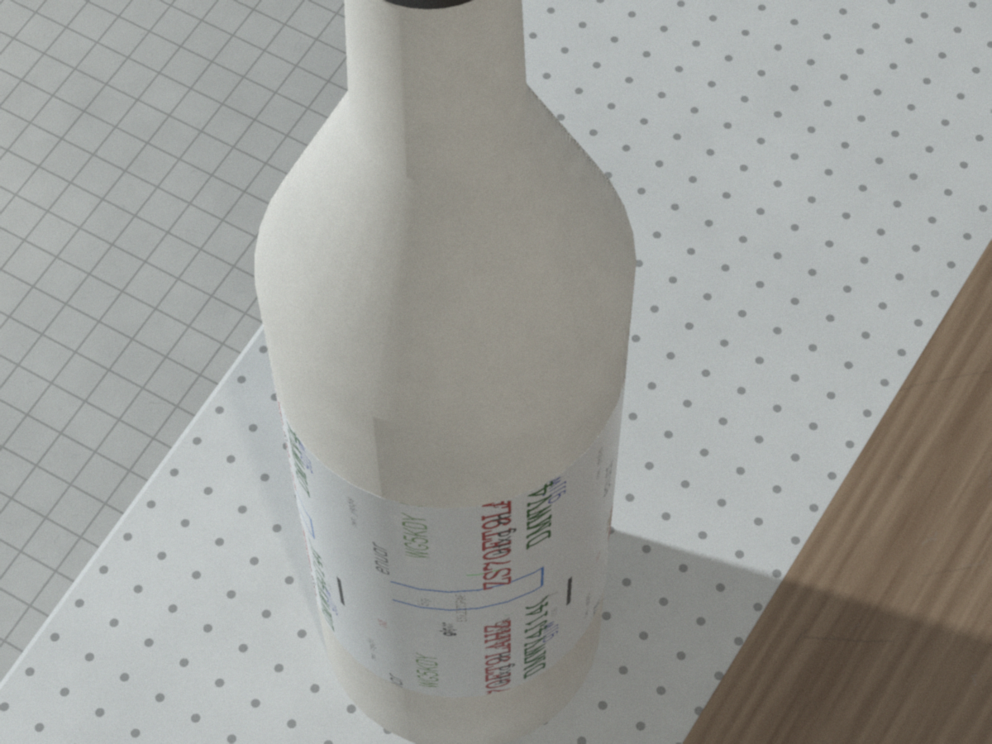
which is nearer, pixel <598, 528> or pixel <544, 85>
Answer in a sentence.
Pretty sure it's pixel <598, 528>.

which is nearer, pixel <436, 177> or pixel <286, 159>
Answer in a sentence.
Pretty sure it's pixel <436, 177>.

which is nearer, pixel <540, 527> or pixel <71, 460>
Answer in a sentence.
Pretty sure it's pixel <540, 527>.

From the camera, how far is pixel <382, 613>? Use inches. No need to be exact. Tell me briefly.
Looks like 20 in.

